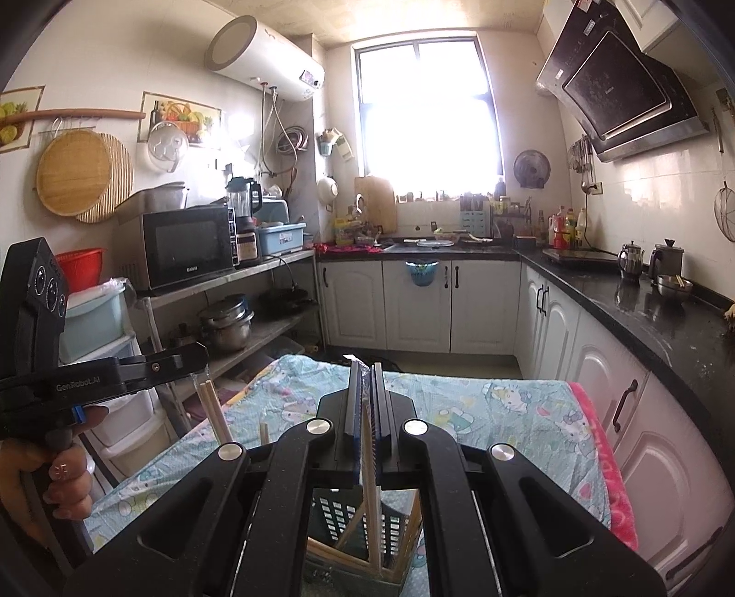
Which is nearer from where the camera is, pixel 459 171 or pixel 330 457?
pixel 330 457

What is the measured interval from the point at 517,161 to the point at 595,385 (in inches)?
69.58

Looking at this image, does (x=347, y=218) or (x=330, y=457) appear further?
(x=347, y=218)

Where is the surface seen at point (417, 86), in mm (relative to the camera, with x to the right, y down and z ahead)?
(435, -1801, 1821)

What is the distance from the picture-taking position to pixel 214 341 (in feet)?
3.680

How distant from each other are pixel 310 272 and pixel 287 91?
129.8 centimetres

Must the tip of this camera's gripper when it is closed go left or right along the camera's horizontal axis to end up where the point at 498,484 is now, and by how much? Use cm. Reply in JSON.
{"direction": "right", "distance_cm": 3.2}

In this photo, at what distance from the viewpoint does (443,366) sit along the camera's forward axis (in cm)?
163.4

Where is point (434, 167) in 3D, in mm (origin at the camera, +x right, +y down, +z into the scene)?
(537, -1044, 1974)

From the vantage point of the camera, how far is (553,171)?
156.3 centimetres

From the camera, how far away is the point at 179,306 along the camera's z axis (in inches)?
45.89

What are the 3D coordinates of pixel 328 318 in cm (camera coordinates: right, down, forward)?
(-24.4, 11.2, 188.0)

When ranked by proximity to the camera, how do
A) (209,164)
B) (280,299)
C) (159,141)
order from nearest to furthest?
(159,141) < (209,164) < (280,299)

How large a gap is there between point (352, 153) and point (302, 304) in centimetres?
127.1

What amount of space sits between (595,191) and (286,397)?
75.80 inches

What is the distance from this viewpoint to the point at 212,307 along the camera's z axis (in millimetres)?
1176

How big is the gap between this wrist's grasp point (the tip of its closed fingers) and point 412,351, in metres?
1.697

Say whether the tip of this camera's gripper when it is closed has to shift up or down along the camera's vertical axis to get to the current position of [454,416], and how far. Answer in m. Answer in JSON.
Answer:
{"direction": "down", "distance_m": 0.179}

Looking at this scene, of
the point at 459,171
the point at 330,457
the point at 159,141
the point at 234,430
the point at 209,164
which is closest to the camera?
the point at 330,457

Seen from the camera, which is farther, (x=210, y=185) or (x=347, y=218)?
(x=347, y=218)

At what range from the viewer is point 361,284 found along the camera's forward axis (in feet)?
5.680

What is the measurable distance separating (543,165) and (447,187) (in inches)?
30.85

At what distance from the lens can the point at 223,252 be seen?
1.011 metres

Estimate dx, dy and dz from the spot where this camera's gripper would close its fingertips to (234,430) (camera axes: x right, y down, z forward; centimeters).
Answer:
(-26.1, 22.0, 34.8)

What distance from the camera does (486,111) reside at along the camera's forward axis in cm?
170.5

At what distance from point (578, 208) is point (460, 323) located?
120.8cm

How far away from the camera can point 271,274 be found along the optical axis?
1891mm
